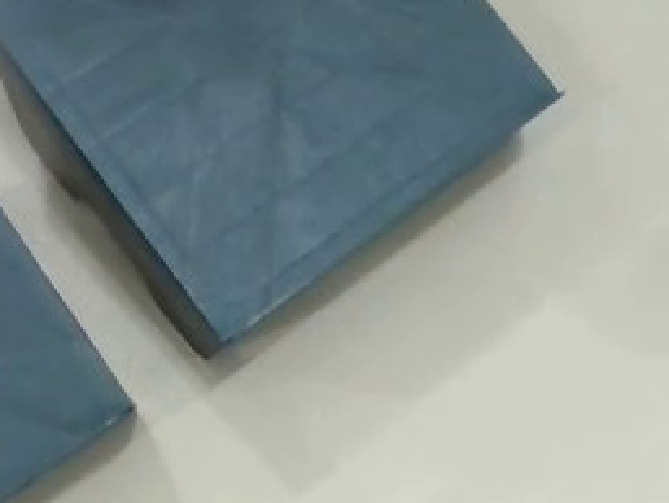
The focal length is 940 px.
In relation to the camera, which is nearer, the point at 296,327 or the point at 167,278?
the point at 167,278

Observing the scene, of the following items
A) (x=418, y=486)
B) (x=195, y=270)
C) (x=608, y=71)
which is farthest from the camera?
(x=608, y=71)

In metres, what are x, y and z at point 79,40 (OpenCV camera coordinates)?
(-0.117, -0.101, 0.422)

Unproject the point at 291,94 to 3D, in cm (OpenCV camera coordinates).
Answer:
(-1.9, -7.4, 43.9)

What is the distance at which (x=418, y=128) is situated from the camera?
0.45 meters

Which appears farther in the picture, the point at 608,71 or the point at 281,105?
the point at 608,71

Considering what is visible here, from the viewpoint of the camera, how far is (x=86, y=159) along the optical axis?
1.358 feet

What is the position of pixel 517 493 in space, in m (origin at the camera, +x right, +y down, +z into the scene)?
(0.092, 0.118, 0.449)

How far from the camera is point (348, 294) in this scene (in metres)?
0.48

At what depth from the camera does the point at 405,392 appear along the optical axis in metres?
0.47

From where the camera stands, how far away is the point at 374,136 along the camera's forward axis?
44.4cm

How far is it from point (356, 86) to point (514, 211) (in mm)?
120

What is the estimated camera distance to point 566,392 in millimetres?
470

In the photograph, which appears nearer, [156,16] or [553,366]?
[156,16]

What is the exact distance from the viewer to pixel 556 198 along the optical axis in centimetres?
51.2

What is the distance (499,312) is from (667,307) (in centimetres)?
9.7

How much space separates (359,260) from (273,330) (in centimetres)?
5.9

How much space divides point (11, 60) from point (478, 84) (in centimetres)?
22.5

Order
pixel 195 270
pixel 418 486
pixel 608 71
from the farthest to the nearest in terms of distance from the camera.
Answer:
pixel 608 71
pixel 418 486
pixel 195 270

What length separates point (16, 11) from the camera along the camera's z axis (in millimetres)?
417

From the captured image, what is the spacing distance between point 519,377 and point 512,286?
0.05 meters

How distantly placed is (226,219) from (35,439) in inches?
5.11

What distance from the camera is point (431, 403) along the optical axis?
0.46 m
